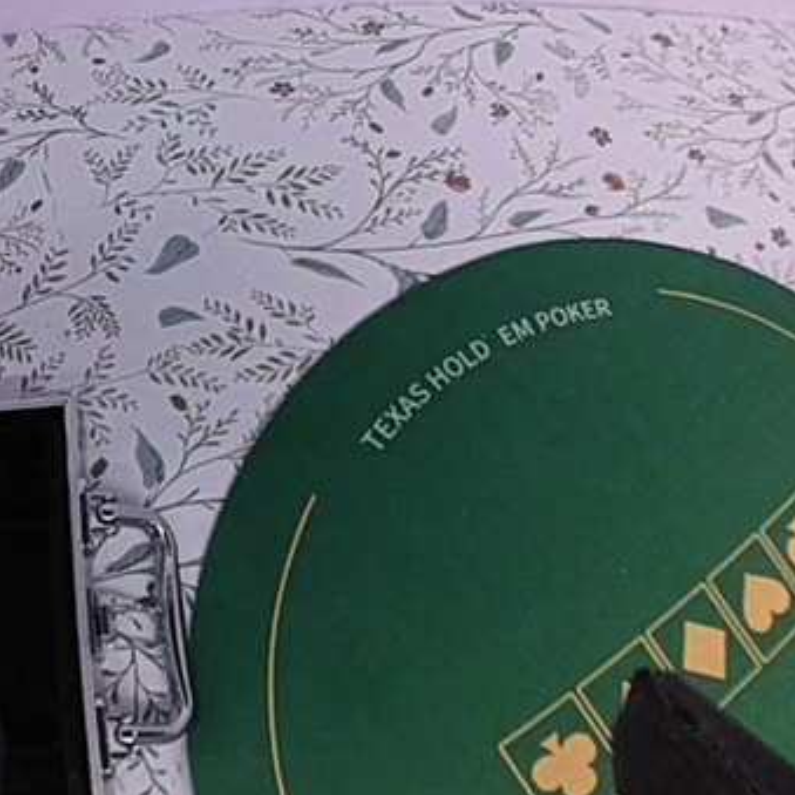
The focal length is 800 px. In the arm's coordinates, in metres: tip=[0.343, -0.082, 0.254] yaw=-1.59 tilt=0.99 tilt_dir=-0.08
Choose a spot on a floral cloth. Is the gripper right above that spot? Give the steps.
Floral cloth: at (137, 216)
Going straight down, the gripper lands at: (259, 745)
Offset right in the picture ≈ -0.074 m
Offset up in the picture ≈ 0.272 m
Picture right, in the arm's axes = (cos(yaw), sin(yaw)) = (cos(-1.59), sin(-1.59)) = (-0.019, -1.000)
Picture up, in the arm's axes = (-sin(yaw), cos(yaw)) = (1.000, -0.019)
Move = offset right * picture right + offset up * picture up = -0.074 * (-0.019, -1.000) + 0.272 * (1.000, -0.019) = (0.273, 0.069) m
Target = tip + move = (0.343, -0.082) + (0.273, 0.069) = (0.616, -0.013) m
Distance to move = sqrt(0.273^2 + 0.069^2) = 0.282 m
Lined up (within 0.02 m)? 0.282 >= 0.02, so no
